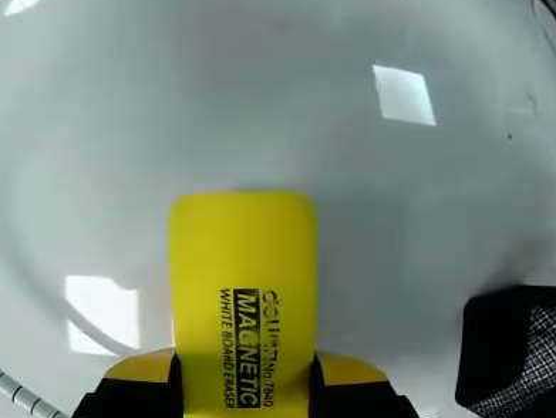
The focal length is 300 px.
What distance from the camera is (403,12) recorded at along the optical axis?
0.598 feet

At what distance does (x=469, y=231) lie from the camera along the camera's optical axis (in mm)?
156

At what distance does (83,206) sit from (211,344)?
0.098 meters

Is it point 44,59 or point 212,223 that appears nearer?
point 212,223

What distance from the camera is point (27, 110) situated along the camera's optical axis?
0.130m

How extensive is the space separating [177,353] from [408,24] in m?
0.247

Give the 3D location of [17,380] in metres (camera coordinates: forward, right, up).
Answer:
(0.102, -0.149, -0.099)

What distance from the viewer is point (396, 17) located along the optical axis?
17.9cm

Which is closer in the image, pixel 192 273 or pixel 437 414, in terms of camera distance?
pixel 192 273

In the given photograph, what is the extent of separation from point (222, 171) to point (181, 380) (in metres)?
0.094

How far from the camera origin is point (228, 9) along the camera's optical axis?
0.522 feet

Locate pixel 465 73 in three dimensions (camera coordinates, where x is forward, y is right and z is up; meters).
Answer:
(0.181, 0.147, 0.105)

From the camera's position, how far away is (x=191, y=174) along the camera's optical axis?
0.138 meters

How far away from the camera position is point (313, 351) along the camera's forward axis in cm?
8.9

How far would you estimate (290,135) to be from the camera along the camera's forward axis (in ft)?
0.487

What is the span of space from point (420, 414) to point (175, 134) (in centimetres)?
21.1

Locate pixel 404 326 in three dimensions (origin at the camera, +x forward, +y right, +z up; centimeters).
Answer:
(14.1, 6.9, -6.1)

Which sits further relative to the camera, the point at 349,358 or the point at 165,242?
the point at 165,242

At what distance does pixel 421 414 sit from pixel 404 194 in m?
0.132

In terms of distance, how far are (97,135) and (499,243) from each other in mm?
252

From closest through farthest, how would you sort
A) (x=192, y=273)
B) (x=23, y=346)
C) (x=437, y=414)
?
(x=192, y=273), (x=23, y=346), (x=437, y=414)

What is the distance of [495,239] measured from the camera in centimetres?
15.9

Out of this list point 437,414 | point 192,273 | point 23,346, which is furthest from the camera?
point 437,414
